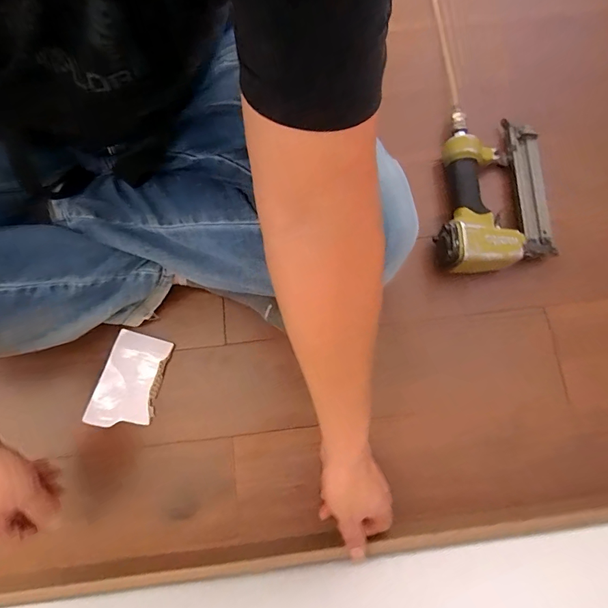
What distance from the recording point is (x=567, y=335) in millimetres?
716

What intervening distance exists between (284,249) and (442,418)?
13.69 inches

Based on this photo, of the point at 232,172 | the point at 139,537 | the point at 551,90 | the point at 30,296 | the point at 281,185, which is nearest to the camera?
the point at 281,185

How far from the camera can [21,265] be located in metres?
0.428

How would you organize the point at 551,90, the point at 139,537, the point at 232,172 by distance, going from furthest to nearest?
the point at 551,90 → the point at 139,537 → the point at 232,172

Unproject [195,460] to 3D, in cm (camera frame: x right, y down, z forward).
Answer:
(-14.5, 20.9, 52.0)

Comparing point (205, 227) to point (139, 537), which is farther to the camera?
point (139, 537)

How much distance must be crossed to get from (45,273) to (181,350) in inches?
7.38

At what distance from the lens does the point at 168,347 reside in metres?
0.540

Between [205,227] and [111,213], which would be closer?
[205,227]

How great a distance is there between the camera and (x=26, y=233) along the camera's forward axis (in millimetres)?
440

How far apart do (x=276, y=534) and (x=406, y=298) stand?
1.149 ft

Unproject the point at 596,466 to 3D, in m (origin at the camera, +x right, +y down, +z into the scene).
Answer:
(0.357, 0.199, 0.463)

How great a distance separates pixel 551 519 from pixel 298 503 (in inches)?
11.88

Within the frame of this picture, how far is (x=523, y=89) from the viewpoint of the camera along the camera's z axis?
934mm

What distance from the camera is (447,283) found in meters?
0.543

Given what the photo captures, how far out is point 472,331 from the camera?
0.527 metres

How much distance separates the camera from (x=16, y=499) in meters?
0.379

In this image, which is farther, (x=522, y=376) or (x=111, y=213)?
(x=522, y=376)

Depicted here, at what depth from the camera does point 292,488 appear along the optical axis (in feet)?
1.608

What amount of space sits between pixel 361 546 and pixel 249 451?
177 millimetres

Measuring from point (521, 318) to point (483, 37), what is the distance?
2.866ft

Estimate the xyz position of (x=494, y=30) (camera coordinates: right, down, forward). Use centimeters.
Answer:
(48.9, -70.3, 96.8)
